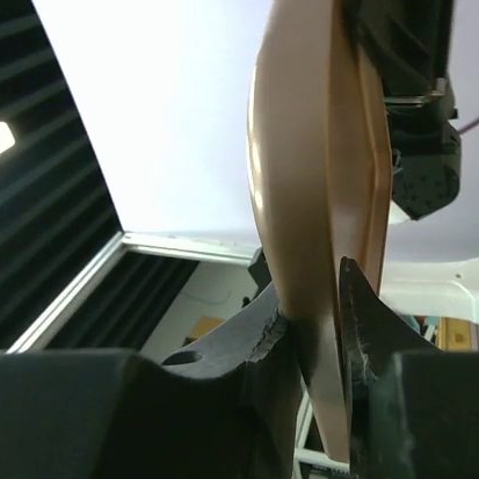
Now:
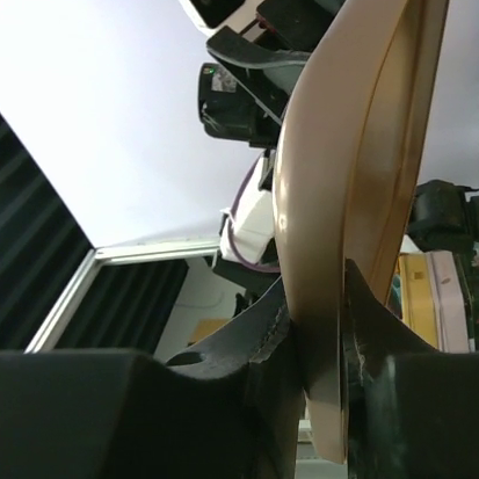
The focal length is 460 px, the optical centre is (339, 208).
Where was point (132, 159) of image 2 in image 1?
[186, 149]
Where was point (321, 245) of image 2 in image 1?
moved
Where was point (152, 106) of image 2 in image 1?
[222, 99]
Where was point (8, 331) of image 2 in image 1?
[15, 286]
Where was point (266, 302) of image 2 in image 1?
on the gripper
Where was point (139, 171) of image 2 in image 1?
[190, 162]
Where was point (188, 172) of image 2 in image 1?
[241, 175]
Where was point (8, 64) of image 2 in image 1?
[86, 25]
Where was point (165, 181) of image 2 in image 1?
[214, 179]
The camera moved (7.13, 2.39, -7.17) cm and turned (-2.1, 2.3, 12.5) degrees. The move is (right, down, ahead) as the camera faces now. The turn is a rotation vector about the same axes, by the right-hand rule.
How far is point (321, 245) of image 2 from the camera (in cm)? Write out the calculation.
Match in image 1: it moved, so can't triangulate
Depth by eye ≈ 8.7 cm
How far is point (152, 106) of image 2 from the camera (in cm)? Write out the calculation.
Match in image 1: (222, 99)
Lens distortion: small
Corrected for the turn = (222, 99) rotated by (2.1, -2.3, -12.5) degrees = (178, 110)
Shift in x = 178 - 152 = 26 px
Pixels from centre = 178 - 339 = -161 px
Depth = (focal length * move right - pixels from centre * move ahead) / shift = (460 * 7.13 - (-161) * (-7.17)) / 26 = (3279.8 - 1154.37) / 26 = 2125.43 / 26 = 81.7 cm
